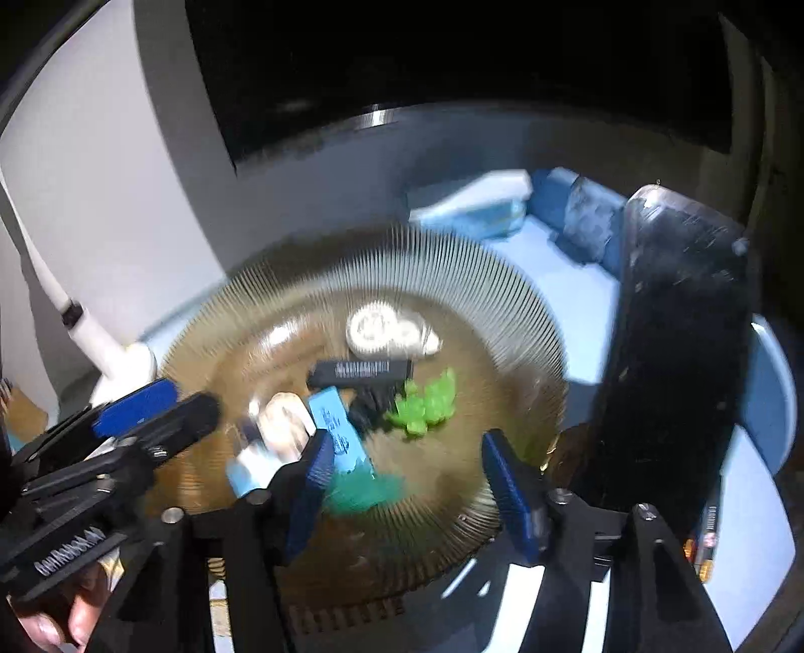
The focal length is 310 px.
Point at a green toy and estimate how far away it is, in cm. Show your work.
Pixel: (427, 402)
Opposite edges: (391, 424), (456, 380)
Size in pixels = √((456 − 391)² + (424 − 380)²) = 78 px
Physical size ≈ 5.3 cm
Distance = focal length × physical size / size in pixels = 310 × 5.3 / 78 = 21.1 cm
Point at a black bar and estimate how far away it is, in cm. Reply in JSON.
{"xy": [362, 372], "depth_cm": 22.8}
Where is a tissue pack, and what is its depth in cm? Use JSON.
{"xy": [478, 201], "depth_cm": 29.3}
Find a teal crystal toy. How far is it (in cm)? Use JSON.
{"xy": [362, 490], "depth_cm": 16.9}
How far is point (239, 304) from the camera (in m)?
0.24
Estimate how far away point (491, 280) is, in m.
0.21
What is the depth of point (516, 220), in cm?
33.2
